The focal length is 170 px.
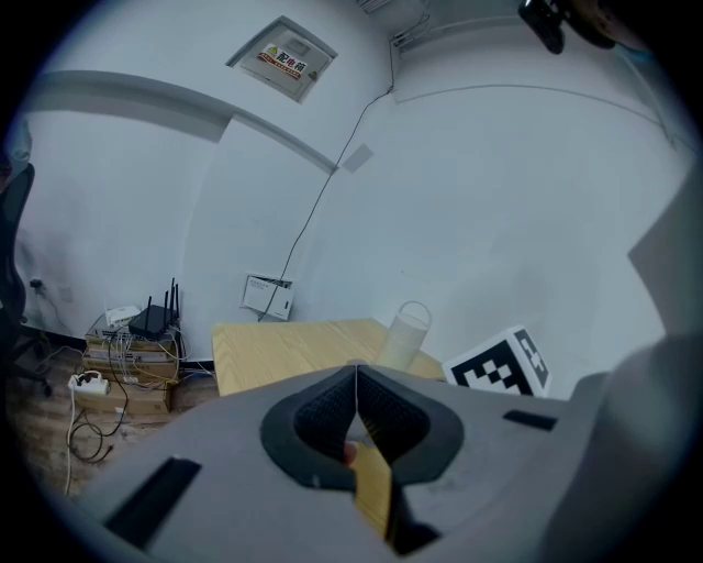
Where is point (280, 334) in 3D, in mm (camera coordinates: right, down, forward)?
(-182, 135, 385)

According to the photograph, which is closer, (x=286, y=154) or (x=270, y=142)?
(x=270, y=142)

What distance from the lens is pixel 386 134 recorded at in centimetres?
81.9

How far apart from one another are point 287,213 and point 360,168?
53.7cm

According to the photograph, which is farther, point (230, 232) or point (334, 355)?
point (230, 232)

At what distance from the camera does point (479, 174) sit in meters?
0.484

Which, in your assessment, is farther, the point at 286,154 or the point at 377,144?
the point at 377,144

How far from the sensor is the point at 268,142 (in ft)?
2.170

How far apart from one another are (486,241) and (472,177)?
0.889ft

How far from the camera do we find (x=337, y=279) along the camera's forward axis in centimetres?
93.0

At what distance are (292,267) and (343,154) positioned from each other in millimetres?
801

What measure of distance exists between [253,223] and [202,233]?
0.264m

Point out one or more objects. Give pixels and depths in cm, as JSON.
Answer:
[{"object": "container", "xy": [405, 334], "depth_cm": 23.9}]

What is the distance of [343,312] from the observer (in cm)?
87.3

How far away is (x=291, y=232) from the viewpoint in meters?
0.948

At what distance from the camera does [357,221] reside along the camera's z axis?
882 millimetres

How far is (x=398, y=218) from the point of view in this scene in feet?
2.349

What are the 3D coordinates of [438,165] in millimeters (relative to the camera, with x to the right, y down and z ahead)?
(378, -512, 599)
